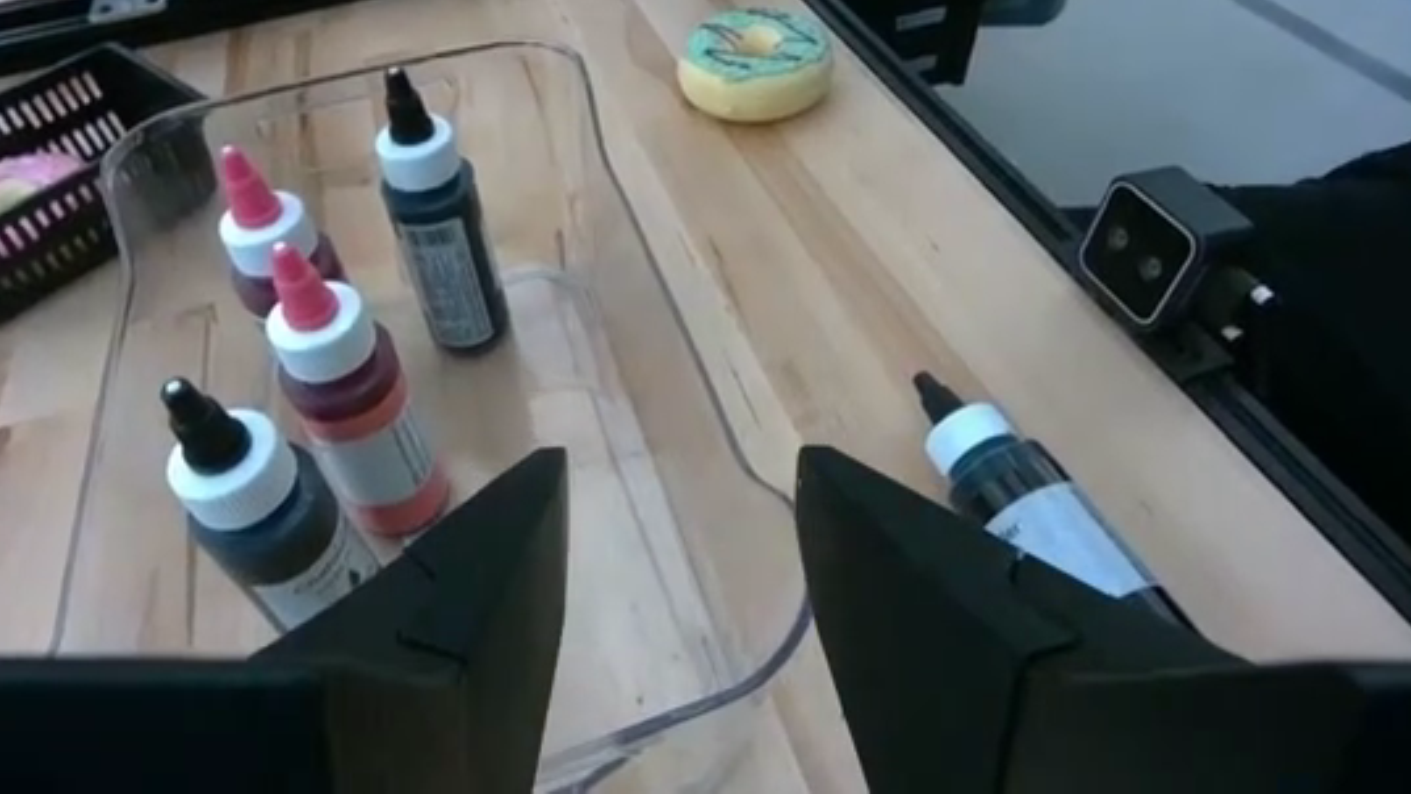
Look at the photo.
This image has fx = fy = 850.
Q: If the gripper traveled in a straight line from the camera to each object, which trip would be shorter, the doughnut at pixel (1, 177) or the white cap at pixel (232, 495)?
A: The white cap
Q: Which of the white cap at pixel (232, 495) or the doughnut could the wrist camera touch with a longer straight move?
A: The doughnut
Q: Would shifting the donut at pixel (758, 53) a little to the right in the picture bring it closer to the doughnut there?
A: No
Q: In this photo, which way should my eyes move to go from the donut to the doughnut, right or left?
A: Left
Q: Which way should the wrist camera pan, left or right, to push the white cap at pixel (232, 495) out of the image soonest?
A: Right
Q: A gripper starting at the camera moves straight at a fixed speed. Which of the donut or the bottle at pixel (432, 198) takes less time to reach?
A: The bottle
